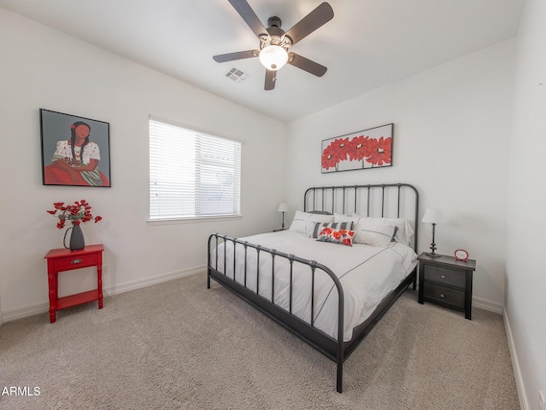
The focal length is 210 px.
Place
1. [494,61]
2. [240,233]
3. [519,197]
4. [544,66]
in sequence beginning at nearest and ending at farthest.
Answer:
[544,66]
[519,197]
[494,61]
[240,233]

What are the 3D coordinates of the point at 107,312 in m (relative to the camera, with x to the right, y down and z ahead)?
(-1.69, 1.11, 2.20)

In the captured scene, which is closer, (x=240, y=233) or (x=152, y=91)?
(x=152, y=91)

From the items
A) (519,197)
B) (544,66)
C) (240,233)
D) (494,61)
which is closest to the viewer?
(544,66)

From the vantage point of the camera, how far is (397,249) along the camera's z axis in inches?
93.1

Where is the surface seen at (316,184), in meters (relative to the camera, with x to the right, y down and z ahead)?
(0.83, -0.38, 3.89)

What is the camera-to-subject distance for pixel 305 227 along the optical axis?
3.21m

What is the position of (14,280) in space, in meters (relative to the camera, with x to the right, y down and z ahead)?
(-2.48, 0.73, 2.09)

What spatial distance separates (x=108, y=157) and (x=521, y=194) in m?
4.00

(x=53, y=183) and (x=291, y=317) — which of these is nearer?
(x=291, y=317)

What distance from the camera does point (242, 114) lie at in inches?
147

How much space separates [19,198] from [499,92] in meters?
4.98

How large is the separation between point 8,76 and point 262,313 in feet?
10.6

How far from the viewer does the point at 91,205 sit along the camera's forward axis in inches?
95.6

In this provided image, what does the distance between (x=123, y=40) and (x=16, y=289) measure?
2.75 metres

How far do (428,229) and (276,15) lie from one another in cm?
293

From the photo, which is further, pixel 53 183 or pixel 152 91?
pixel 152 91

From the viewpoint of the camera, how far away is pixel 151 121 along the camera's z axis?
9.37ft

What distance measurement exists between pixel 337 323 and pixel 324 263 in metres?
0.53

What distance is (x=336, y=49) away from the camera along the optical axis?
7.43 ft

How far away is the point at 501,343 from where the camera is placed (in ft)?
5.57

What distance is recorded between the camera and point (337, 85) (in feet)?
9.78

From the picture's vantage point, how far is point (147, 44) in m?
2.33
